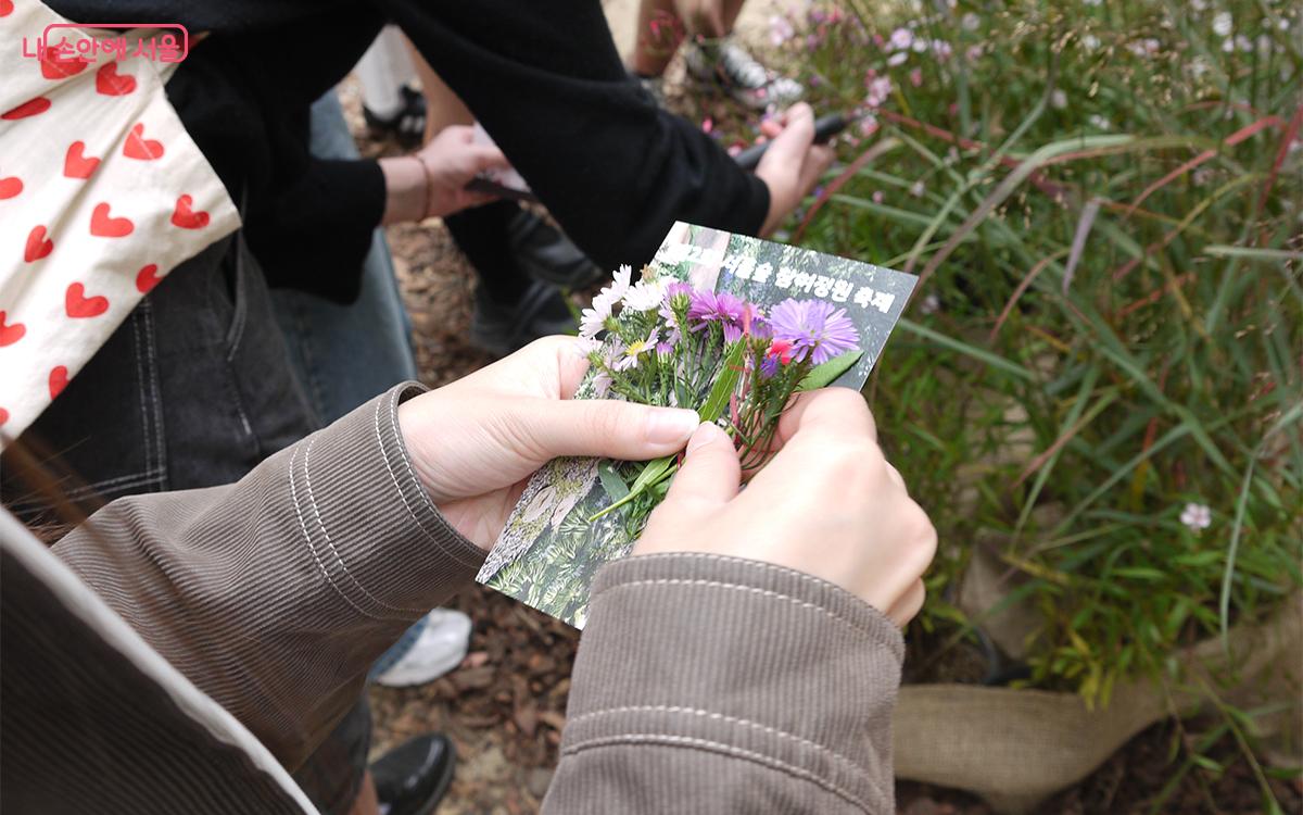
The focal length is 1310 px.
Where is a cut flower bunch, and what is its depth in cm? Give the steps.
Location: (705, 365)
Edges: (595, 389), (856, 334)
Size in the image = sqrt((856 - 595)^2 + (389 - 334)^2) = 267 px
Physical size ≈ 10.3 cm
Distance = focal length * physical size / size in the image = 1310 * 10.3 / 267 = 50.5 cm
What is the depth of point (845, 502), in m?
0.433
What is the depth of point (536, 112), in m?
0.675
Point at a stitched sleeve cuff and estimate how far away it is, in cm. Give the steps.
Location: (376, 515)
Edges: (333, 424), (419, 614)
Size in the image = sqrt((419 - 333)^2 + (614 - 424)^2) = 209 px
Physical size ≈ 8.2 cm
Distance = focal length * physical size / size in the image = 1310 * 8.2 / 209 = 51.4 cm
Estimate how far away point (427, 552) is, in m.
0.514
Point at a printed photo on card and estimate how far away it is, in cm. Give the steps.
Location: (699, 363)
Edges: (493, 586), (836, 256)
Size in the image = sqrt((836 - 493)^2 + (586 - 256)^2) = 476 px
Physical size ≈ 18.3 cm
Distance = focal length * physical size / size in the image = 1310 * 18.3 / 476 = 50.4 cm
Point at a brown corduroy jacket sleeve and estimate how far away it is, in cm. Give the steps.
Location: (281, 573)
Edges: (129, 619), (445, 526)
Size in the image = sqrt((445 - 129)^2 + (619 - 526)^2) = 329 px
Physical size ≈ 13.0 cm
Distance = focal length * physical size / size in the image = 1310 * 13.0 / 329 = 51.8 cm
